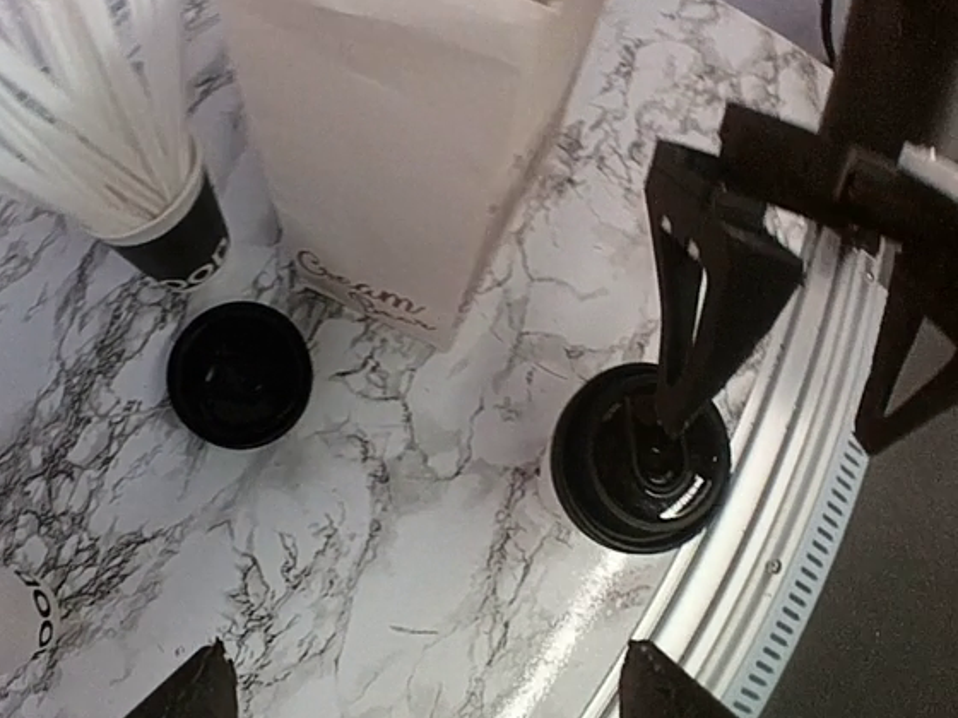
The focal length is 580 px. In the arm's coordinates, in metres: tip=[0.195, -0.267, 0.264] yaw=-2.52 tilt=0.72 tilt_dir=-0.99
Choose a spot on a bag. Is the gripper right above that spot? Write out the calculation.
Bag: pixel (404, 84)
Spot straight below the gripper: (413, 585)
Error right in the picture: about -0.003 m
Error up in the picture: about 0.155 m
Picture right, in the arm's axes = (cos(yaw), sin(yaw)) = (cos(-2.52), sin(-2.52)) = (-0.813, -0.582)
Picture up, in the arm's axes = (-sin(yaw), cos(yaw)) = (0.582, -0.813)
Move = error right * picture right + error up * picture up = -0.003 * (-0.813, -0.582) + 0.155 * (0.582, -0.813) = (0.093, -0.124) m
Goal = tip + move = (0.195, -0.267) + (0.093, -0.124) = (0.288, -0.391) m
Distance to move = sqrt(0.093^2 + (-0.124)^2) = 0.155 m
Lined up (within 0.02 m)? 0.155 >= 0.02, so no
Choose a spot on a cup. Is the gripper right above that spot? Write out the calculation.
Cup: pixel (180, 248)
Spot straight below the gripper: (413, 585)
Error right in the picture: about -0.139 m
Error up in the picture: about 0.193 m
Picture right, in the arm's axes = (cos(yaw), sin(yaw)) = (cos(-2.52), sin(-2.52)) = (-0.813, -0.582)
Picture up, in the arm's axes = (-sin(yaw), cos(yaw)) = (0.582, -0.813)
Move = error right * picture right + error up * picture up = -0.139 * (-0.813, -0.582) + 0.193 * (0.582, -0.813) = (0.225, -0.076) m
Goal = tip + move = (0.195, -0.267) + (0.225, -0.076) = (0.420, -0.343) m
Distance to move = sqrt(0.225^2 + (-0.076)^2) = 0.237 m
Lined up (within 0.02 m)? 0.237 >= 0.02, so no
